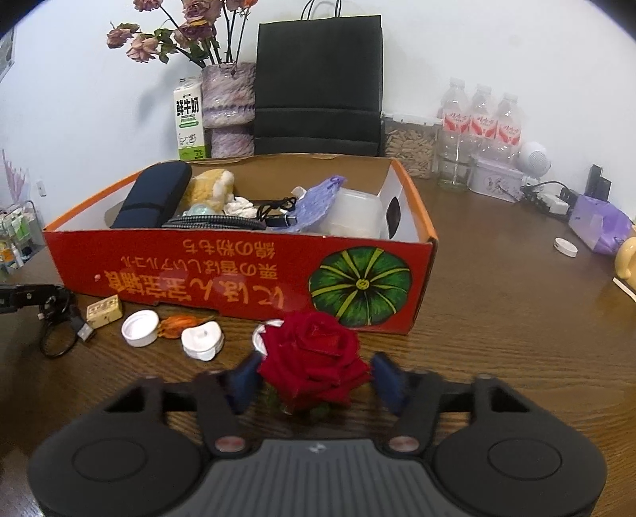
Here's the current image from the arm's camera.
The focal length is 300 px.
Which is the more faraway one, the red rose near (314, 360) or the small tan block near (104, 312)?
small tan block
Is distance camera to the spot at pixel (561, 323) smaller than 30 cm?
Yes
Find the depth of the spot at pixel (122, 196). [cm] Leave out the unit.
28.8
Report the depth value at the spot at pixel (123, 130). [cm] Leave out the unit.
71.5
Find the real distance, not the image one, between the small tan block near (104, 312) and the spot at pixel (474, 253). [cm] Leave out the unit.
35.8
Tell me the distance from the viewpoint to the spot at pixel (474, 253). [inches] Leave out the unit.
11.4
